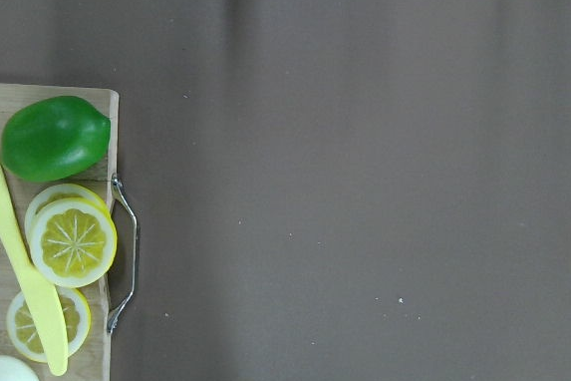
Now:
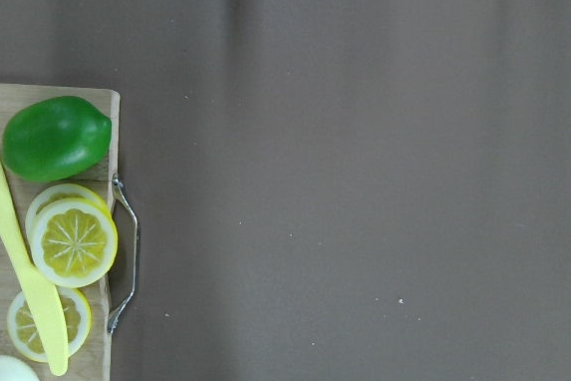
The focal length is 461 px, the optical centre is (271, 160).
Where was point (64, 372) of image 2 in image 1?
[63, 372]
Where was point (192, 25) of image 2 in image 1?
[191, 24]
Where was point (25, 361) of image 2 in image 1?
[24, 361]
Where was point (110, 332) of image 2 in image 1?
[109, 332]
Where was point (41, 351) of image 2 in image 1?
[40, 351]
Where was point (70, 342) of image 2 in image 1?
[69, 342]
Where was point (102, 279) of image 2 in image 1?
[101, 279]
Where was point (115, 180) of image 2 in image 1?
[114, 179]
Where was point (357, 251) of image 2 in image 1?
[356, 251]
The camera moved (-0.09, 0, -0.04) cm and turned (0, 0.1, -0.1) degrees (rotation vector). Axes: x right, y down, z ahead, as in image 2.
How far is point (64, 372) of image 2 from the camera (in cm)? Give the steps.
Match in image 1: (63, 372)
Lens distortion: small
Corrected for the turn = (63, 372) rotated by (0, -0.1, 0.1) degrees = (62, 372)
Shift in x = 62 − 64 = -2 px, too small to triangulate
Depth by eye ≈ 32.3 cm
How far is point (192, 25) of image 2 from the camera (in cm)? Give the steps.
Match in image 1: (191, 24)
Lens distortion: small
Corrected for the turn = (191, 24) rotated by (0, -0.1, 0.1) degrees = (190, 24)
Shift in x = 190 − 192 = -2 px, too small to triangulate
Depth by eye ≈ 33.8 cm
